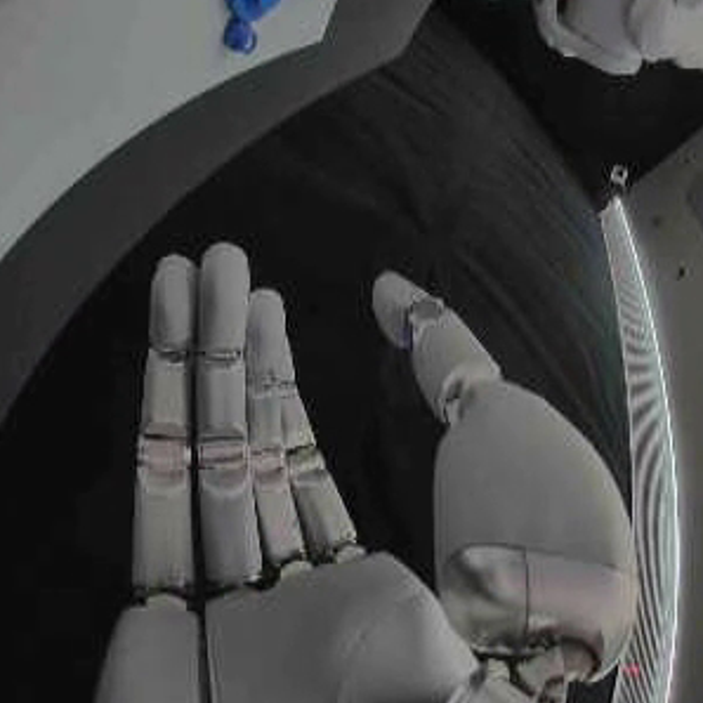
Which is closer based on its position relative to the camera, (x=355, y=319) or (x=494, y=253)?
(x=355, y=319)

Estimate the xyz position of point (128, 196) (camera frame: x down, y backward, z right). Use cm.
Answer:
(-10.0, -20.7, -17.7)

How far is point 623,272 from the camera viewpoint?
1893 mm

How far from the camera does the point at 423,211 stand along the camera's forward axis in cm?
97.2

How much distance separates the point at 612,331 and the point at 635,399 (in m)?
0.43

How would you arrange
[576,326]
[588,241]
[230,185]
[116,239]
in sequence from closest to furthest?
[116,239]
[230,185]
[576,326]
[588,241]

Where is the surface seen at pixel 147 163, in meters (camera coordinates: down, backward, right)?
(-0.120, -0.207, -0.162)

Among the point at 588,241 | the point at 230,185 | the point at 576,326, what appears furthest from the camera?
the point at 588,241

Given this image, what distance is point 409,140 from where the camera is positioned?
1066 mm

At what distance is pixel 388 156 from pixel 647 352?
183.4 centimetres

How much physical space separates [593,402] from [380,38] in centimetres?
146.2

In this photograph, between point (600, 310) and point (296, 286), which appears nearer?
point (296, 286)

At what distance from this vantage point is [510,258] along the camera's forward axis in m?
1.18

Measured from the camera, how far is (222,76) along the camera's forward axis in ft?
0.70

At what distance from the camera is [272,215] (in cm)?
69.2

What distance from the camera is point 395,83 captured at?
1.17 m

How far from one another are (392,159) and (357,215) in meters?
0.30

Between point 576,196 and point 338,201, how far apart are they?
93.34 inches

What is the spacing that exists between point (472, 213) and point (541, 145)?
1570mm

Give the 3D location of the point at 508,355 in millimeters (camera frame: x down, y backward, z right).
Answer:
(5, -970, 517)

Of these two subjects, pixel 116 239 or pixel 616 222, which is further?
pixel 616 222

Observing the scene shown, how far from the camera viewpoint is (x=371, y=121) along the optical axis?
39.09 inches

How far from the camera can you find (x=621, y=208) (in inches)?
89.68
